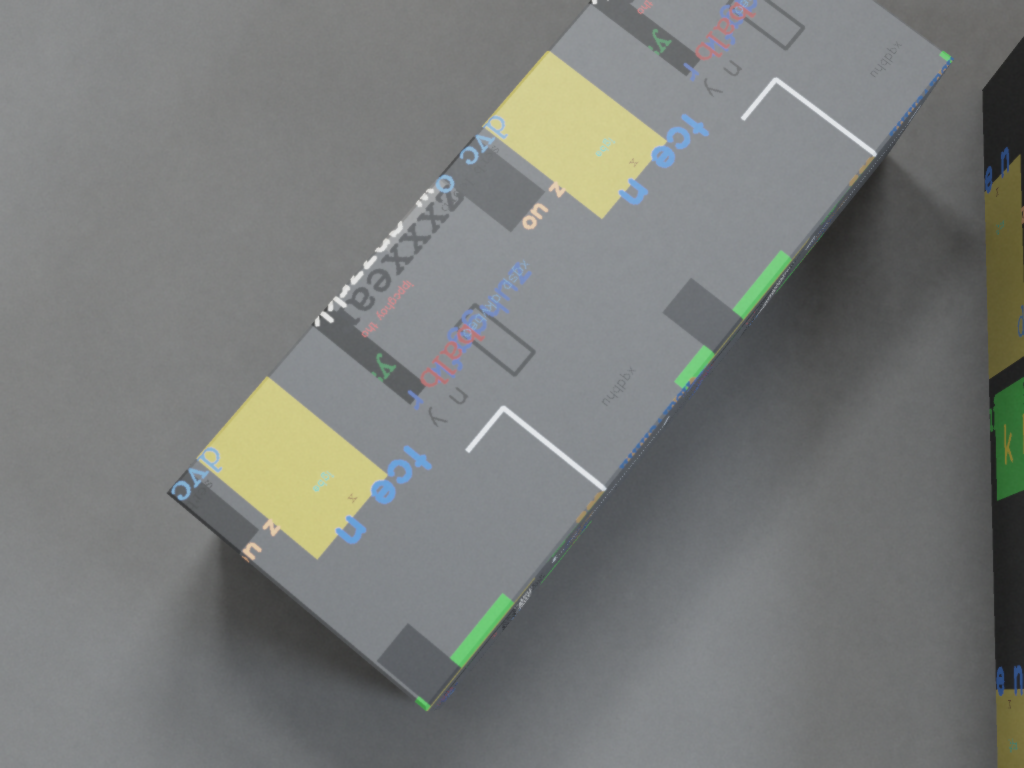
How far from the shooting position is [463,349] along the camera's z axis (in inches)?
14.46

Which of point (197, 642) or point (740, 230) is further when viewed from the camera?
point (197, 642)

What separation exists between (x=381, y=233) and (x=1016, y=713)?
0.206 meters

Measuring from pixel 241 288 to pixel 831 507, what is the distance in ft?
0.553

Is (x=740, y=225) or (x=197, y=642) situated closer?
(x=740, y=225)

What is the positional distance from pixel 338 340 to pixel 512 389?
4.1cm

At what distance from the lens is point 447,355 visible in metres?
0.367

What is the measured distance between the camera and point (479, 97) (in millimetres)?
451

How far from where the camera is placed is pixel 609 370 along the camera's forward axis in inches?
14.42

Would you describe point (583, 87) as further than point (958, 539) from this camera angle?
No

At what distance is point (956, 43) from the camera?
1.492 ft

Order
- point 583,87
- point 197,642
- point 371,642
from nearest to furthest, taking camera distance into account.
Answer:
point 371,642 → point 583,87 → point 197,642

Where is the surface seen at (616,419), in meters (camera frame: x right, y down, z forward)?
(0.023, 0.008, 0.364)

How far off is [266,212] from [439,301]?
9.5 centimetres

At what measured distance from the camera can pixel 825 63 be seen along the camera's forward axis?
38.0 cm

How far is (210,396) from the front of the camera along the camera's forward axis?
17.13 inches

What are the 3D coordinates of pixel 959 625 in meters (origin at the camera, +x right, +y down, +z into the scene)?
(0.117, 0.063, 0.424)

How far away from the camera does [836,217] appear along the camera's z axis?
0.440 meters

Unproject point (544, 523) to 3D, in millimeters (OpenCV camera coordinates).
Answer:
(7, 31, 360)

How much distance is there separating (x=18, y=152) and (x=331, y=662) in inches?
6.48

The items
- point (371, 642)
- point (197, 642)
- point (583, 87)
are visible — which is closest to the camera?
point (371, 642)

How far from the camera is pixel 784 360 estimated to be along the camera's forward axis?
0.437 m

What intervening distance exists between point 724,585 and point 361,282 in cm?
13.0
